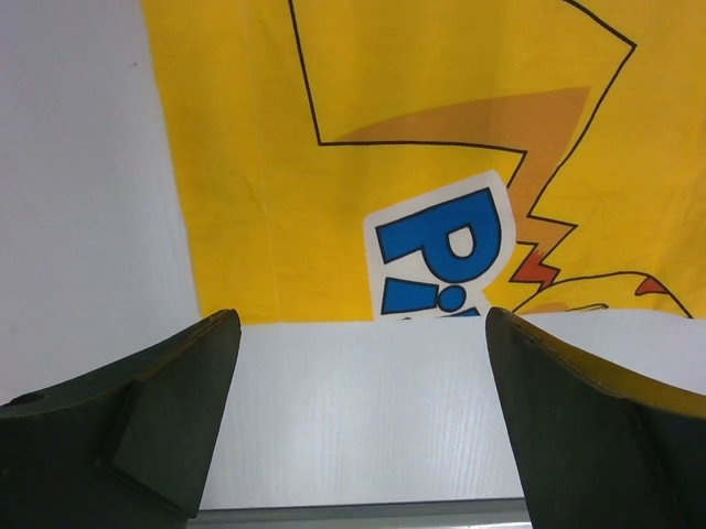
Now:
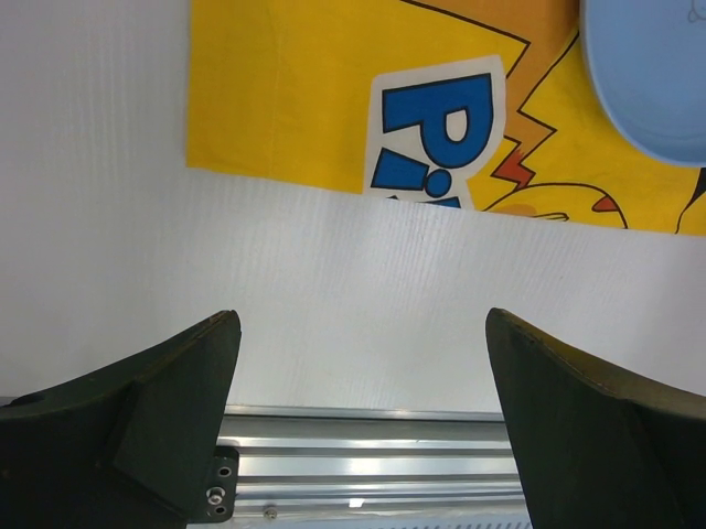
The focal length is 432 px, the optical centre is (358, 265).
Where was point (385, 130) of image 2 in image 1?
[386, 261]
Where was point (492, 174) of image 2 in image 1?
[510, 280]
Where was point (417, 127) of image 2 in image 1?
[419, 252]
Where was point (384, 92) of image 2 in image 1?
[377, 228]
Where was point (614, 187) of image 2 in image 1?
[658, 267]
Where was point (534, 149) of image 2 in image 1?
[554, 247]
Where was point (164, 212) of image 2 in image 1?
hidden
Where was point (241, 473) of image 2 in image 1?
out of view
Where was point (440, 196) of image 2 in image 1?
[456, 310]
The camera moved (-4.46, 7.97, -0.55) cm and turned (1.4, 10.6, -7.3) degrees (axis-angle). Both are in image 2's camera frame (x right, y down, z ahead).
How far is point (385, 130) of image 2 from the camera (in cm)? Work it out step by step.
In image 1: (386, 261)
Lens distortion: small
With the camera's turn undone = (386, 261) rotated by (-1.4, -10.6, 7.3) degrees = (306, 270)
Disparity in y = 270 - 130 = 140 px
Pixels from centre = 270 - 265 = 5 px
Depth = (focal length × move down - pixels from centre × move ahead) / disparity = (432 × 7.97 - 5 × (-0.55)) / 140 = (3443.04 - (-2.75)) / 140 = 3445.79 / 140 = 24.6 cm
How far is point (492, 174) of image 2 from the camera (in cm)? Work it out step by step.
In image 1: (510, 280)
Lens distortion: small
With the camera's turn undone = (510, 280) rotated by (-1.4, -10.6, 7.3) degrees = (422, 303)
Disparity in y = 303 - 174 = 129 px
Pixels from centre = 303 - 265 = 38 px
Depth = (focal length × move down - pixels from centre × move ahead) / disparity = (432 × 7.97 - 38 × (-0.55)) / 129 = (3443.04 - (-20.9)) / 129 = 3463.94 / 129 = 26.9 cm
